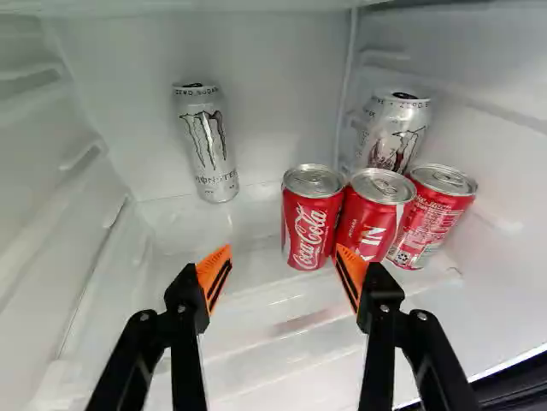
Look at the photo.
What's the depth to the silver can at 398,137? (Unit: millimeters) 198
What's the depth to the red can at 309,228? (Unit: millimeters) 185
What's the depth to the surface at 481,74? (Unit: millimeters) 168
What's the depth to the surface at 219,101? (Unit: millimeters) 244
What's the depth to the surface at 114,32? (Unit: millimeters) 223
